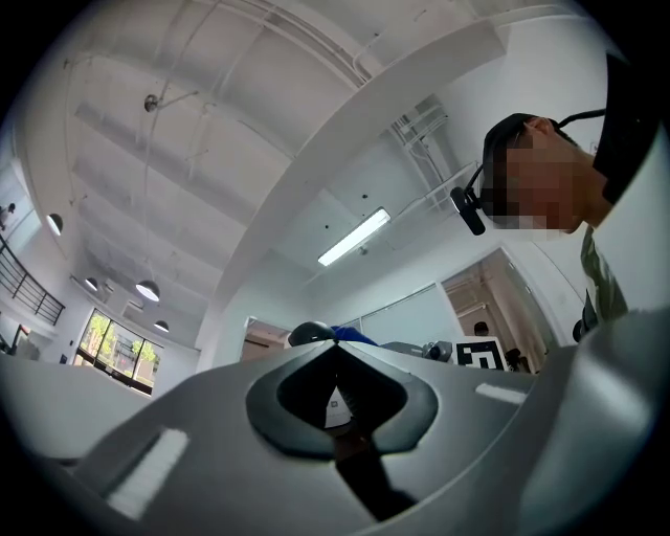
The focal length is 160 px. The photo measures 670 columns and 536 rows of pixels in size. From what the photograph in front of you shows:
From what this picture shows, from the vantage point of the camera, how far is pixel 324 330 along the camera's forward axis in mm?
183

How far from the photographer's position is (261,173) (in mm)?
2017

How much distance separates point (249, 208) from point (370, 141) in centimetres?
241.9

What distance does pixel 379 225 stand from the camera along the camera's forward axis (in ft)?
6.600

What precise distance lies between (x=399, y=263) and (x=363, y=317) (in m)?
1.159

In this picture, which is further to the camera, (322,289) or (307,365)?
(322,289)

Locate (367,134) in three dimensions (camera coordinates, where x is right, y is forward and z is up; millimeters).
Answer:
(152, 611, 620)

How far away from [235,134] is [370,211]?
7.961 feet

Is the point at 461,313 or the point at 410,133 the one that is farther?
the point at 461,313

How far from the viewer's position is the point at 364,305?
280.2 centimetres

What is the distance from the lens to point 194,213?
87.30 inches

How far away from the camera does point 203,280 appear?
321.3cm

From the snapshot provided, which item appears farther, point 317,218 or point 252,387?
point 317,218

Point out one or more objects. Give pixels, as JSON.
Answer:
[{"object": "cloth", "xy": [356, 338]}]

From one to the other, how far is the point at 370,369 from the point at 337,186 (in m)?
2.623

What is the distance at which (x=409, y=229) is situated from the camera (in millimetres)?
2758

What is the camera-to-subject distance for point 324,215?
2721 millimetres

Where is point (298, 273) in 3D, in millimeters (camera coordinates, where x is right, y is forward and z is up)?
(-883, 3736, -191)
